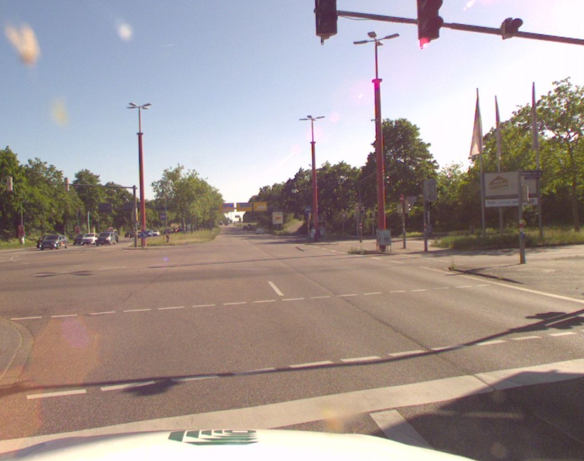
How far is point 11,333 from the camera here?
776 cm

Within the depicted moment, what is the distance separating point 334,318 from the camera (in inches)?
373

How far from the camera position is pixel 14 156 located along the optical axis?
202 feet

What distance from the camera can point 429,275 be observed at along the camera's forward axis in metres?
17.2

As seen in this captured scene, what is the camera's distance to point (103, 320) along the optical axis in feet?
29.6

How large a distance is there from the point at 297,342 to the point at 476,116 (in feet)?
109

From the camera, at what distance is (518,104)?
41518mm

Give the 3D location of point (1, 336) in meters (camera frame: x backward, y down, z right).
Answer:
(-7.49, 1.58, -4.39)

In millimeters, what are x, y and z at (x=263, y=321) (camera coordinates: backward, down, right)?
(-8973, 1510, -542)

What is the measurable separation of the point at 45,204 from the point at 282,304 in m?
70.5

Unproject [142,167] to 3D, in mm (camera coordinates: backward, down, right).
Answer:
(-46625, -5563, -13614)

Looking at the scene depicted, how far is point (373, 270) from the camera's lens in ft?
62.6

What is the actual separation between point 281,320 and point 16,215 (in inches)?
2970

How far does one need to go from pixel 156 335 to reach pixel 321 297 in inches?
205

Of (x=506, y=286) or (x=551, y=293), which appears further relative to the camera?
(x=506, y=286)

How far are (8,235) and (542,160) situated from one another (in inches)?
2588

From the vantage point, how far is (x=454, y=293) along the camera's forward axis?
12995 mm

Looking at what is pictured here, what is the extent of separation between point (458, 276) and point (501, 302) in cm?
552

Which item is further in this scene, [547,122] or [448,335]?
[547,122]

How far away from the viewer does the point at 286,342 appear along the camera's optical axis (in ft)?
23.8

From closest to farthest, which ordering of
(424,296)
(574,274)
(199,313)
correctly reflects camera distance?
1. (199,313)
2. (424,296)
3. (574,274)

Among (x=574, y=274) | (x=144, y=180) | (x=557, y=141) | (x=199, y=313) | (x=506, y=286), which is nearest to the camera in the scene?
(x=199, y=313)

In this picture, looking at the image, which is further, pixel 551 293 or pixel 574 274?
pixel 574 274
